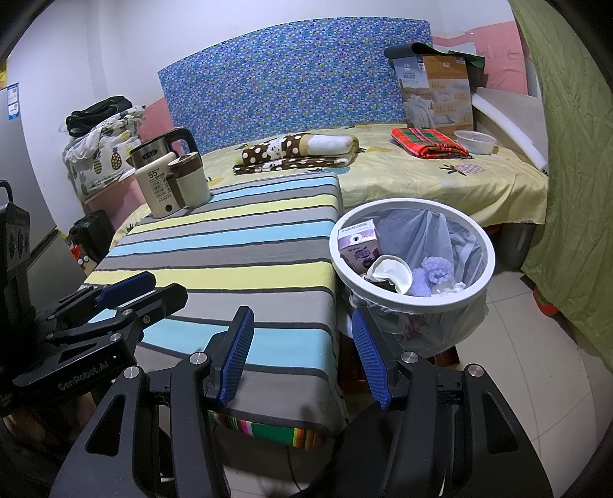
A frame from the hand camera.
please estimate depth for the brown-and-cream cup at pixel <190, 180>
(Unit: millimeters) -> 515 millimetres
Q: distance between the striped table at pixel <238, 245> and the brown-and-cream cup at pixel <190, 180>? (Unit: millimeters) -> 276 millimetres
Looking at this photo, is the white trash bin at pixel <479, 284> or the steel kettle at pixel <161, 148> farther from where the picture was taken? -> the steel kettle
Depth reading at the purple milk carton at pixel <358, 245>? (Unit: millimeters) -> 272 millimetres
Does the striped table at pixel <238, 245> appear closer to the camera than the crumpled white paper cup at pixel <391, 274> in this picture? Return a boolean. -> false
